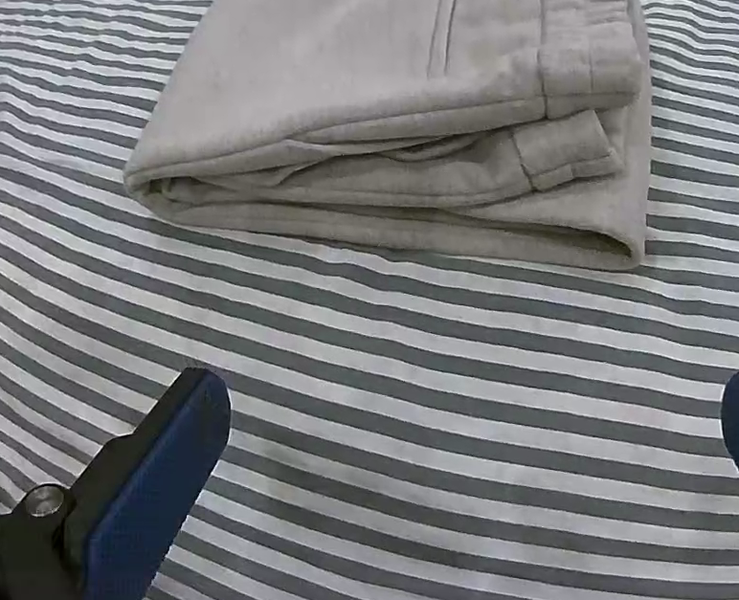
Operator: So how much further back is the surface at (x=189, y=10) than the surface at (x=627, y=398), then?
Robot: 7.6 inches
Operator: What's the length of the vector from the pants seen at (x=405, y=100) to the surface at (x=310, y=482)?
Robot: 7.0 inches
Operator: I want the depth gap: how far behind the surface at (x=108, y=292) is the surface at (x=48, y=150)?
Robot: 2.5 inches
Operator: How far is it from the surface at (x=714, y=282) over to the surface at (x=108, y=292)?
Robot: 12.5 inches
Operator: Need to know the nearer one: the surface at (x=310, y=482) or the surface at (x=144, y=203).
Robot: the surface at (x=310, y=482)
